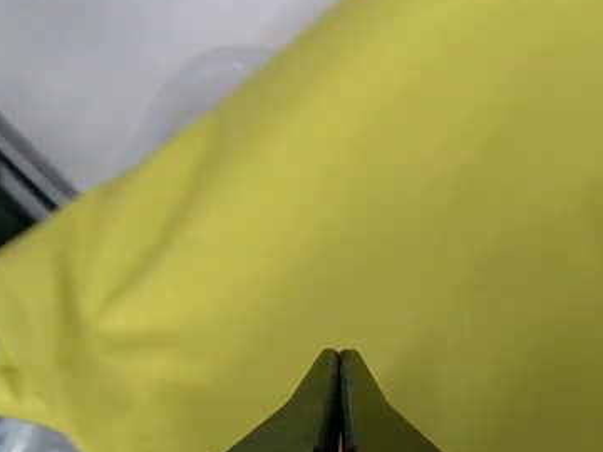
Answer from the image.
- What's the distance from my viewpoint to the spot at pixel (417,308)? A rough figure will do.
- 20 cm.
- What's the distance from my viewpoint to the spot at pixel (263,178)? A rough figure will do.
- 23 cm.
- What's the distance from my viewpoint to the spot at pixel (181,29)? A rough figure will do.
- 49 cm.
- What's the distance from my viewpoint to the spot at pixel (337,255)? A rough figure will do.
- 21 cm.
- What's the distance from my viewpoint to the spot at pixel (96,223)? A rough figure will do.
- 25 cm.
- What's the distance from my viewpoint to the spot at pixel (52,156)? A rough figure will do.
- 47 cm.
